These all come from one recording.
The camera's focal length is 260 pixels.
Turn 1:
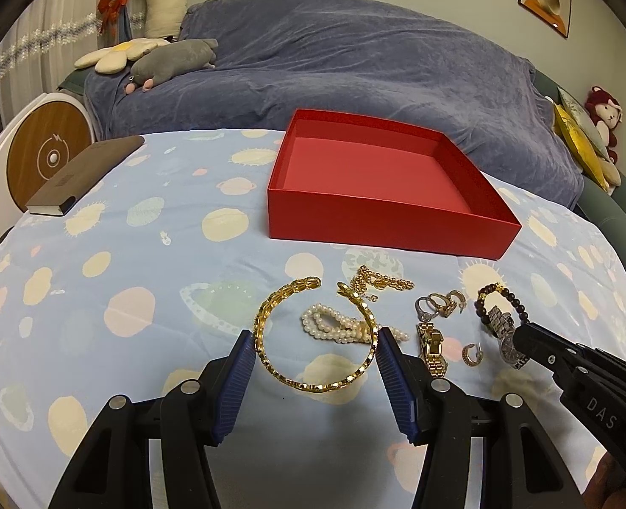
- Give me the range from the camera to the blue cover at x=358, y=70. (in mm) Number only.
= 908
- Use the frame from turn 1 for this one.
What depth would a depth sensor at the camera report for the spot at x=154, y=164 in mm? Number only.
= 311
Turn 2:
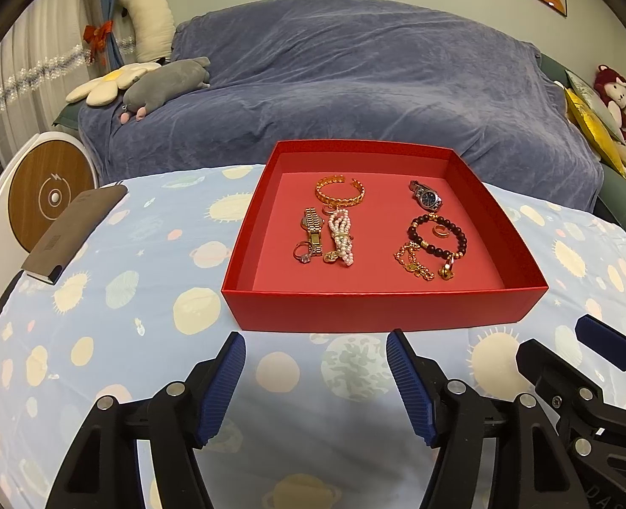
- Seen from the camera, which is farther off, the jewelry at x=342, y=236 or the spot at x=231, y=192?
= spot at x=231, y=192
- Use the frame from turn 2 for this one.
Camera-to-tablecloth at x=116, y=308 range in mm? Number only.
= 200
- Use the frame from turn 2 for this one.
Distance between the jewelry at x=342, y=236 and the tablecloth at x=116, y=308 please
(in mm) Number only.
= 231
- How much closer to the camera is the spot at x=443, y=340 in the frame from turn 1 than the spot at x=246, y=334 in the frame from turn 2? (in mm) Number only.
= 32
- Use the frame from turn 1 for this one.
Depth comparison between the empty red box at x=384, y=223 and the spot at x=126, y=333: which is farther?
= empty red box at x=384, y=223
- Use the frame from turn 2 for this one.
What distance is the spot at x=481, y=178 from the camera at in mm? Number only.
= 687
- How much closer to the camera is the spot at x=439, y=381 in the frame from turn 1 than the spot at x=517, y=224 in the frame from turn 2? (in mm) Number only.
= 196
